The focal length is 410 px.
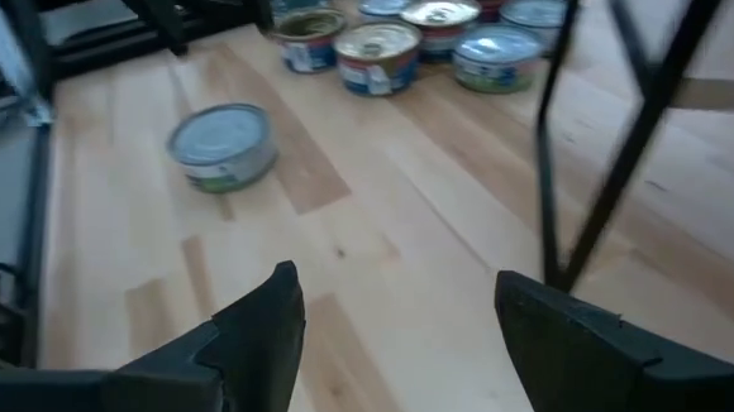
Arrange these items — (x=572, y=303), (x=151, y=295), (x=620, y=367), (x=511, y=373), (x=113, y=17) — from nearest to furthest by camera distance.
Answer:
(x=620, y=367)
(x=572, y=303)
(x=511, y=373)
(x=151, y=295)
(x=113, y=17)

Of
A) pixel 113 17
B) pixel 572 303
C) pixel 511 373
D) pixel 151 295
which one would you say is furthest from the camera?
pixel 113 17

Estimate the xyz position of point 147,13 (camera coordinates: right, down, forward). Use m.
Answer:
(-0.130, -0.114, 0.243)

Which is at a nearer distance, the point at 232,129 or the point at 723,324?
the point at 723,324

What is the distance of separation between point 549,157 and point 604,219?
16.7 centimetres

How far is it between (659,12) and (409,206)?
18.4cm

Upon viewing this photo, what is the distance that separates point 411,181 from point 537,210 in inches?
3.74

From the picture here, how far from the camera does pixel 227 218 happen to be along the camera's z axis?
320mm

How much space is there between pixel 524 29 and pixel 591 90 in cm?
9.1

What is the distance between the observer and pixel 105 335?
0.26 meters

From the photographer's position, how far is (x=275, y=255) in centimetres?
28.8

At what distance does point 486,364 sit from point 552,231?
0.353ft

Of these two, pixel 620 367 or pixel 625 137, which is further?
pixel 625 137

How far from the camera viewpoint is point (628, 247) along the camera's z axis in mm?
261

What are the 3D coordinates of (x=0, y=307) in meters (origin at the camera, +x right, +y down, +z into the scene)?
(-0.215, 0.060, 0.237)

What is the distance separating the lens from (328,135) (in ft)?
1.25

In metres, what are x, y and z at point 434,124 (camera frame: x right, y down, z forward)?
(0.062, -0.074, 0.376)

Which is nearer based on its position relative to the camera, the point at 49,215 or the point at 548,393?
the point at 548,393

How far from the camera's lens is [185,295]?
10.72 inches

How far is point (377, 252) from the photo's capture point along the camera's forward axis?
281 millimetres

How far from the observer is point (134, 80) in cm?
50.8

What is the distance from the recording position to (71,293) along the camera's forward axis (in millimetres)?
284

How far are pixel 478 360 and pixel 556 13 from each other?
387mm
